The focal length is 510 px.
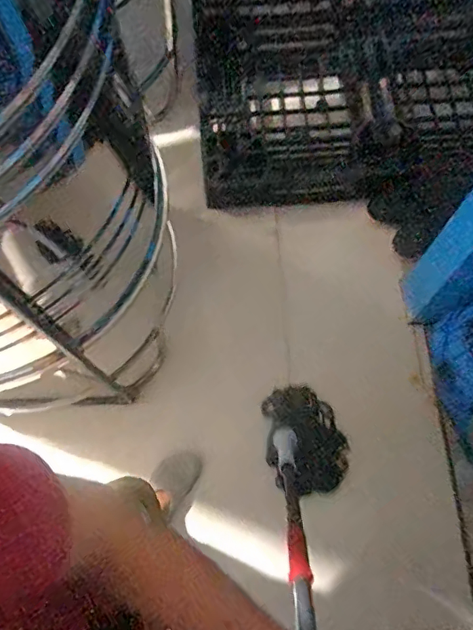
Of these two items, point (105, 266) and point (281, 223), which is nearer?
point (105, 266)

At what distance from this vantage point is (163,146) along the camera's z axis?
1.533 metres

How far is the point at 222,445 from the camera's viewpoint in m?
1.307

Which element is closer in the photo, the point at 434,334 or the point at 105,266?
the point at 105,266

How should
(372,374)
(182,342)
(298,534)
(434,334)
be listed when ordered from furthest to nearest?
1. (372,374)
2. (182,342)
3. (434,334)
4. (298,534)

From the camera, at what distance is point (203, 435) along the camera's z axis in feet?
4.324

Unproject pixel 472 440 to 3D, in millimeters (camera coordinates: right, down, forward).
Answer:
(598, 320, 1283)

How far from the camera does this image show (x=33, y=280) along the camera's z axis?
0.753 metres

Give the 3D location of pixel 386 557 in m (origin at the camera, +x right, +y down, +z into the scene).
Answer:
(0.406, 0.661, 1.353)

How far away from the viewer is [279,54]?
5.175 feet

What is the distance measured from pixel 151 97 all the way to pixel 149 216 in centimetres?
75.0

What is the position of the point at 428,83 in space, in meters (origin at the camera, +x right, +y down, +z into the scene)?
(0.560, -0.671, 1.542)

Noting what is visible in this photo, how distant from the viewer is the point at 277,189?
1.562 meters

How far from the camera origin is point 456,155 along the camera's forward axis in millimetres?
1517

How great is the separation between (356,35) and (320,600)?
163.7 centimetres

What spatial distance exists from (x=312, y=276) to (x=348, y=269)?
0.366 feet

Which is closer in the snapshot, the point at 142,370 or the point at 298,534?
the point at 298,534

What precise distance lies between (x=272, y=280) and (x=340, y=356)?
317mm

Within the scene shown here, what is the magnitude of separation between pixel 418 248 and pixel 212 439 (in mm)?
824

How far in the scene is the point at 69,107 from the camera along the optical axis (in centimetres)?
60.3

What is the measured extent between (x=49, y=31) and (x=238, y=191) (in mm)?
1036

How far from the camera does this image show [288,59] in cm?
157.6

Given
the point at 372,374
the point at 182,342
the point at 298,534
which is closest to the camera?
the point at 298,534
